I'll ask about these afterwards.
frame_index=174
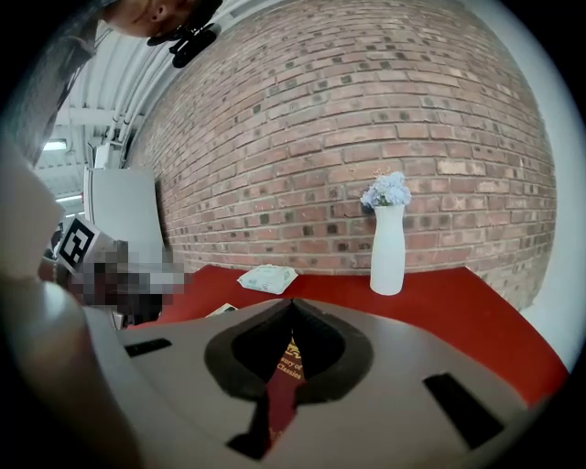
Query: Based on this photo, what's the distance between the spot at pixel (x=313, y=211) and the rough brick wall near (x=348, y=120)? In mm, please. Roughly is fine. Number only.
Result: 324
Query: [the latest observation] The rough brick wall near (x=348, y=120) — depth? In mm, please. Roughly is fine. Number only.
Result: 352
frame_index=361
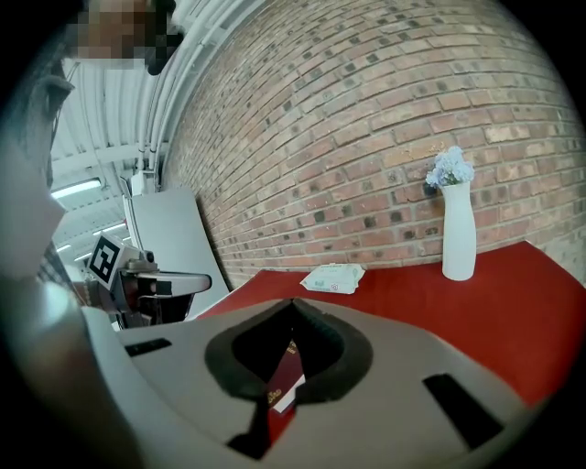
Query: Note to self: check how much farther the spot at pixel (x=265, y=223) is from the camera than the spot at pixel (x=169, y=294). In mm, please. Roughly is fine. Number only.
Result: 548
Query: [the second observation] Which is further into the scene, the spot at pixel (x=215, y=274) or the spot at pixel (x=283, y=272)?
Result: spot at pixel (x=215, y=274)
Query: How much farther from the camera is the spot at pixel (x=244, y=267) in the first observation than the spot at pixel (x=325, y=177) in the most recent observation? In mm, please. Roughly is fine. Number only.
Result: 181
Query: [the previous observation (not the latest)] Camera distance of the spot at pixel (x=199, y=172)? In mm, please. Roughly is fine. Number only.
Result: 631
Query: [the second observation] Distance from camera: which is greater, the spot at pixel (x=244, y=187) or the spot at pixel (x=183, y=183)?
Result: spot at pixel (x=183, y=183)
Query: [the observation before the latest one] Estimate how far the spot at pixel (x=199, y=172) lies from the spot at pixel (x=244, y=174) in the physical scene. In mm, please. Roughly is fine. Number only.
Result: 331
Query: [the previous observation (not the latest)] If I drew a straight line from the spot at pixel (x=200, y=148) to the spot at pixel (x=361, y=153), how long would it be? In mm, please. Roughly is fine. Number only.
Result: 773
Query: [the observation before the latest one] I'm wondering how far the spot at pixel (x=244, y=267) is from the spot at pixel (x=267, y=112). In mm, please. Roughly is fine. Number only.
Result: 683
